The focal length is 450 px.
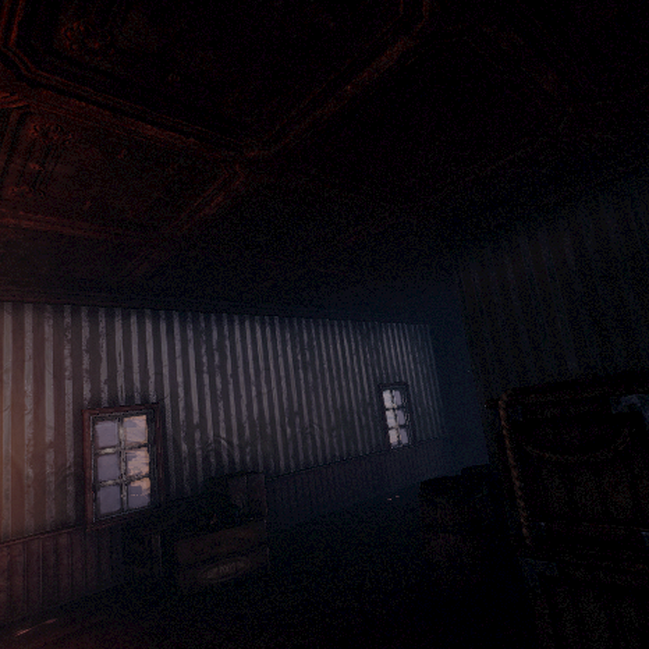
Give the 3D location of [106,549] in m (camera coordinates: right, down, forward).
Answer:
(-2.84, 2.94, 5.85)

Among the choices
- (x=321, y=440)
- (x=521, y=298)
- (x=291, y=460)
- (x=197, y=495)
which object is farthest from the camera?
(x=321, y=440)

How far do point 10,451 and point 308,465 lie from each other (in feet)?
15.3

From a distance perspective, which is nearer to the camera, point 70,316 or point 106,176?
point 106,176

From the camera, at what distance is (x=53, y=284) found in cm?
595

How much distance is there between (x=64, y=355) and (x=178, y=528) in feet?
9.09

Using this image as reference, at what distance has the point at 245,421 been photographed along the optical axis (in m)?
7.66

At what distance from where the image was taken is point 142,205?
419 centimetres

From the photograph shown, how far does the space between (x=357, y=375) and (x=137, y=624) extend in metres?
6.11

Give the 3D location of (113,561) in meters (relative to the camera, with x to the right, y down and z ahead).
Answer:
(-2.76, 3.11, 5.87)

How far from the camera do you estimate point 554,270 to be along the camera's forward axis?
4862 millimetres

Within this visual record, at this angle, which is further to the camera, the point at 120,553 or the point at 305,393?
the point at 305,393

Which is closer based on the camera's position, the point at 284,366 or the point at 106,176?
the point at 106,176

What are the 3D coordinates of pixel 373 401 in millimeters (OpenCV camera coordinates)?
(1102, 1717, 9869)

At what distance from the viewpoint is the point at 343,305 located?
30.5ft

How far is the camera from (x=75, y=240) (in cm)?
473

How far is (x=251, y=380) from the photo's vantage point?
26.0ft

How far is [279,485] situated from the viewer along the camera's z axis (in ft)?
25.5

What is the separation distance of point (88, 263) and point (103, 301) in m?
1.24

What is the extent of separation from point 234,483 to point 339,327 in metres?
4.31

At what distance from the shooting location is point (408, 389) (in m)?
10.6

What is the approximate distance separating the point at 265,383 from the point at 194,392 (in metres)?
1.37

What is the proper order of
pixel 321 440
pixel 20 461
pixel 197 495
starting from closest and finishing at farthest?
pixel 20 461 < pixel 197 495 < pixel 321 440
